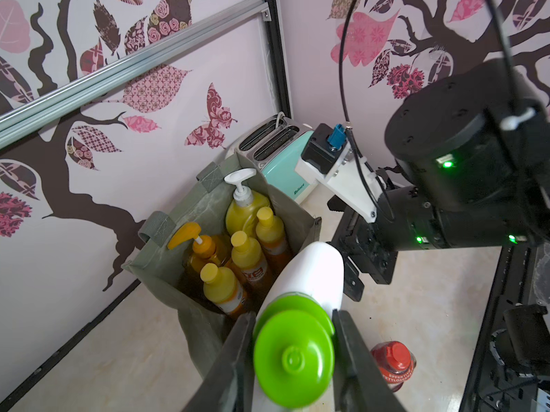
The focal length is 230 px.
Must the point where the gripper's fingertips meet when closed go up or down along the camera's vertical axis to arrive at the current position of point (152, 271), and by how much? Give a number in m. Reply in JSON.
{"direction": "down", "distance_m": 0.047}

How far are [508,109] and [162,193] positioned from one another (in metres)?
0.701

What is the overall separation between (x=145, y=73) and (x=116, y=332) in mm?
562

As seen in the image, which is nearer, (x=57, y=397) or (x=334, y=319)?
(x=334, y=319)

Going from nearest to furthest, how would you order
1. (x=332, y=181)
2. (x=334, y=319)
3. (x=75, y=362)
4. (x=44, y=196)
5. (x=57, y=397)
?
(x=334, y=319)
(x=332, y=181)
(x=44, y=196)
(x=57, y=397)
(x=75, y=362)

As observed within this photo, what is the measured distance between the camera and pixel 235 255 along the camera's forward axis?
0.407 meters

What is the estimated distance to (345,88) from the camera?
2.148ft

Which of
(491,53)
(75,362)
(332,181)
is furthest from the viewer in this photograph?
(75,362)

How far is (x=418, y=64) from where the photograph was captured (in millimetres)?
492

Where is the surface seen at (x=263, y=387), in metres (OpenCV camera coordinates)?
(-0.003, 0.048, 0.068)

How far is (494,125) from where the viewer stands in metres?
0.111

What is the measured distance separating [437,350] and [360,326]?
14.8cm

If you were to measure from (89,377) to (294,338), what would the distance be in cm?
69.0

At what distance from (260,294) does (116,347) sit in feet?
1.175

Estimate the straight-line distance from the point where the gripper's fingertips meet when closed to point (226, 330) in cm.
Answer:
36.9

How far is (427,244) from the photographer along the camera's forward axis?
0.193 metres

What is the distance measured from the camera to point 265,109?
842 millimetres

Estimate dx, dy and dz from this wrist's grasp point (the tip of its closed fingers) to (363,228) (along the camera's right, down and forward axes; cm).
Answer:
(7.7, -2.8, 11.4)

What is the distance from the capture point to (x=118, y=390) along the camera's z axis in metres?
0.511

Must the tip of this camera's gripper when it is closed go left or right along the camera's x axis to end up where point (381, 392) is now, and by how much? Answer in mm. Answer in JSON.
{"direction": "right", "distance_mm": 20}

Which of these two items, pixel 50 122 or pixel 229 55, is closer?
pixel 50 122

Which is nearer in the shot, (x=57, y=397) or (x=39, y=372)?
(x=57, y=397)

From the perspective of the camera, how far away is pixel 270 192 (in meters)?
0.410

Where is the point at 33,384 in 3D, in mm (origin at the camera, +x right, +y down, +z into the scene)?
(-523, 363, 551)

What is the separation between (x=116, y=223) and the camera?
1.960 ft

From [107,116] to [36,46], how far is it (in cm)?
13.2

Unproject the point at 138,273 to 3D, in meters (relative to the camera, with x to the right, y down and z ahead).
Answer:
(-0.181, 0.084, 0.324)
